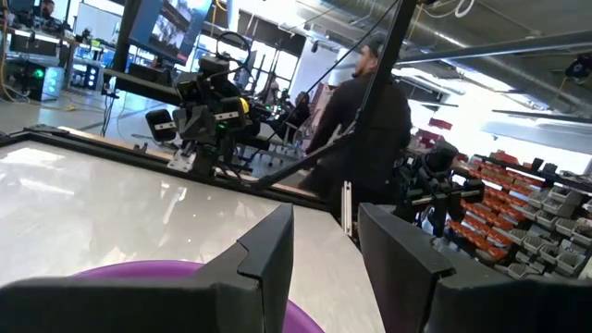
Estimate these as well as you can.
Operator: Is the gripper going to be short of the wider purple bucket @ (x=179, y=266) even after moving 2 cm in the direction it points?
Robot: Yes.
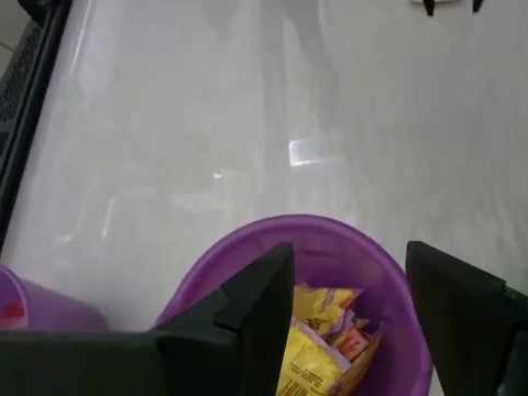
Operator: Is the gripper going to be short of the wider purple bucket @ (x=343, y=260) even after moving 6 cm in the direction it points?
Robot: Yes.
